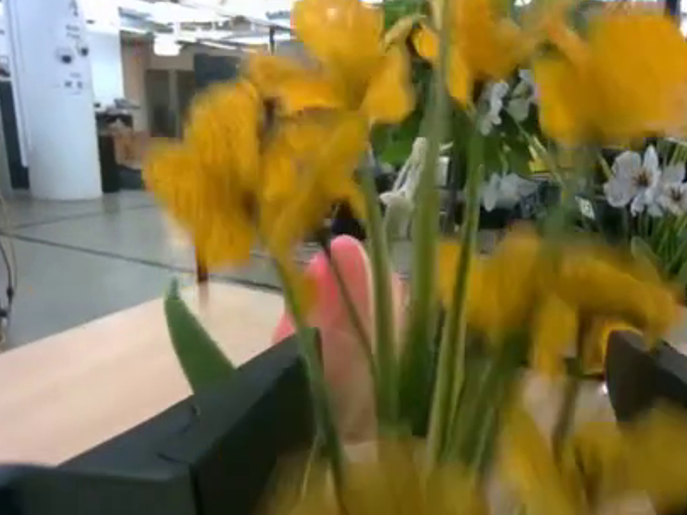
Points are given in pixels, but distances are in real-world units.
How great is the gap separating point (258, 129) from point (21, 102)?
4066mm

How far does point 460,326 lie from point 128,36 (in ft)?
14.542

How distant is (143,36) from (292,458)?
14.440 ft

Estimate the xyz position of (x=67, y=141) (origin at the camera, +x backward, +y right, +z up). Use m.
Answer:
(-3.736, -1.734, 0.738)

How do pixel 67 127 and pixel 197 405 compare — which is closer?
pixel 197 405

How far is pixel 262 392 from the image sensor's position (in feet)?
0.258

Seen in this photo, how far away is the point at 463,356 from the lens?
4.03 inches

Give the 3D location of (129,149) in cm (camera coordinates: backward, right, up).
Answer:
(-415.1, -150.4, 77.0)

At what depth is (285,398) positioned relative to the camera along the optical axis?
3.38 inches

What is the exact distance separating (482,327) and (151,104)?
4344mm

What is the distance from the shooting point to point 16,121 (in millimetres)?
3632

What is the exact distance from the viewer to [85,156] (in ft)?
12.532

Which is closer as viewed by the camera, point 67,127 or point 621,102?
point 621,102

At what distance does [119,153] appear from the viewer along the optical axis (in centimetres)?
415.9

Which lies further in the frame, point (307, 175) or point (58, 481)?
point (307, 175)

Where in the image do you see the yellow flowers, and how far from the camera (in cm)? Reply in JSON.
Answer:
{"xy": [504, 287], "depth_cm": 10.0}

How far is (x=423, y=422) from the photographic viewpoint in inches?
4.04

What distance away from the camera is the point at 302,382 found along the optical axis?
9.3 cm
